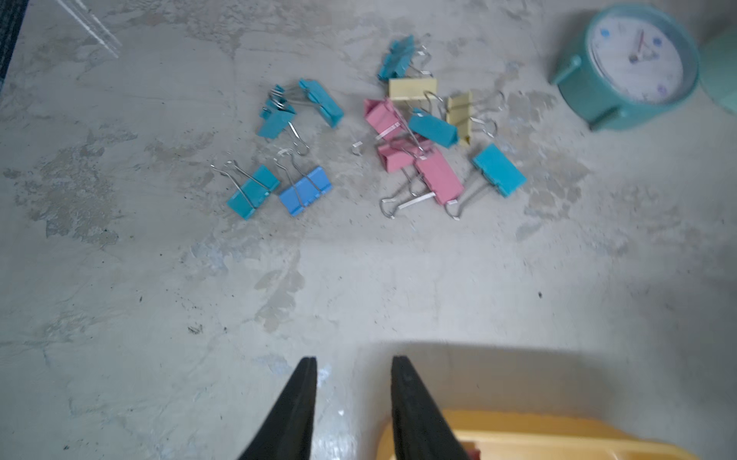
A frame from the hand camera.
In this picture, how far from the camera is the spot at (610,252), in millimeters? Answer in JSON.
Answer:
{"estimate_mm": 264}
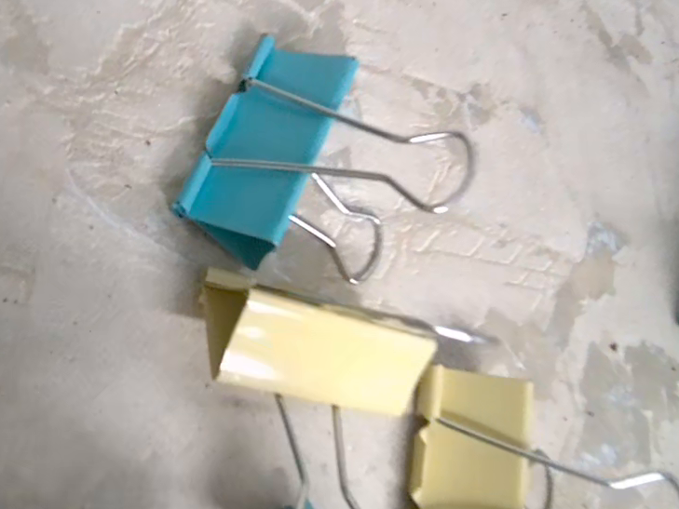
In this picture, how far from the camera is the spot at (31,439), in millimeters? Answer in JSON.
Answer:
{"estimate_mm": 114}
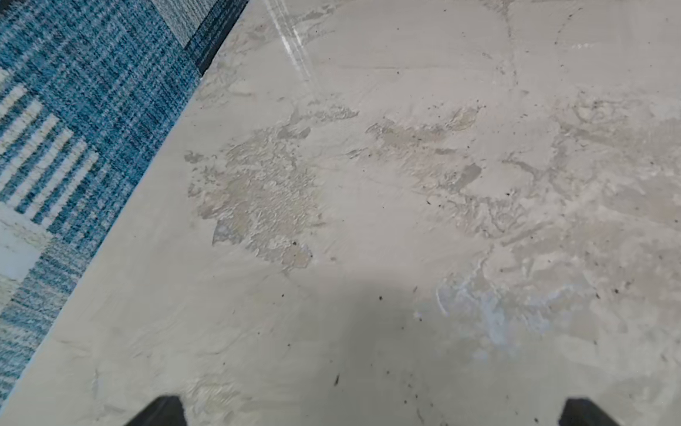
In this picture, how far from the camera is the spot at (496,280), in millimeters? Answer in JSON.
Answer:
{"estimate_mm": 184}
